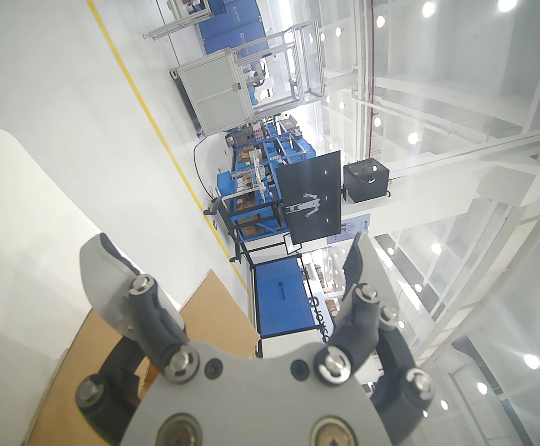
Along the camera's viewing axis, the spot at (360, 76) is four hundred sixty-two centimetres out.
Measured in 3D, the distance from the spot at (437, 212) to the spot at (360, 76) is three hundred fifty-seven centimetres.
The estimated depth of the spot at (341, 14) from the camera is four hundred thirty-five centimetres.
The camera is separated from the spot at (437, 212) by three hundred seventy-one centimetres.
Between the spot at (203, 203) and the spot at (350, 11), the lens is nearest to the spot at (203, 203).
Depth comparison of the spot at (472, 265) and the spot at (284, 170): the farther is the spot at (472, 265).
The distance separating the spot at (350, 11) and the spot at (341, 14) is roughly thirty-eight centimetres.
